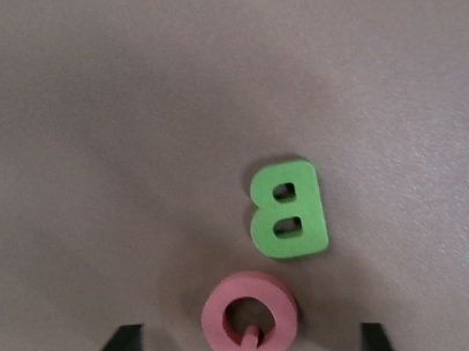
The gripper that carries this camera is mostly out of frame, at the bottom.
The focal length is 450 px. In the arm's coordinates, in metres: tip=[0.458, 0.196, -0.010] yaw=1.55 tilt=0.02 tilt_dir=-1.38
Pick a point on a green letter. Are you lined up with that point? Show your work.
Green letter: at (289, 226)
Where the gripper would land: (250, 338)
Offset right in the picture ≈ 0.014 m
Offset up in the picture ≈ 0.043 m
Picture right, in the arm's axes = (cos(yaw), sin(yaw)) = (cos(1.55), sin(1.55)) = (0.021, 1.000)
Picture up, in the arm's axes = (-sin(yaw), cos(yaw)) = (-1.000, 0.021)
Move = offset right · picture right + offset up · picture up = 0.014 · (0.021, 1.000) + 0.043 · (-1.000, 0.021) = (-0.043, 0.015) m
Goal = tip + move = (0.458, 0.196) + (-0.043, 0.015) = (0.415, 0.211) m
Length of the move = √((-0.043)² + 0.015²) = 0.046 m
Lined up (within 0.02 m)? 0.046 ≥ 0.02, so no
